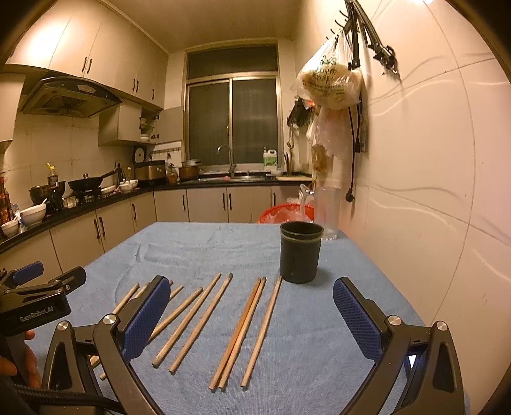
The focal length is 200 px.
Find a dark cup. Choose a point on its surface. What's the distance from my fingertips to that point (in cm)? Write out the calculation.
Where the fingertips would meet: at (253, 274), depth ≈ 12.9 cm
Dark cup: at (300, 252), depth ≈ 32.5 cm
Ahead = object depth − fingertip depth = 32.5 − 12.9 = 19.6 cm
Right of the fingertips ≈ 8.2 cm
Down from the fingertips ≈ 1.8 cm
Distance = √(ahead² + right² + down²) = √(19.6² + 8.2² + 1.8²) = 21.3 cm
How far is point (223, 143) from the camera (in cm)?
210.9
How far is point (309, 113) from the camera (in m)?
1.367
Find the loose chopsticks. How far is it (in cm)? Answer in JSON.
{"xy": [236, 332], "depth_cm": 22.9}
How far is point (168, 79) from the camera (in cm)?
180.3
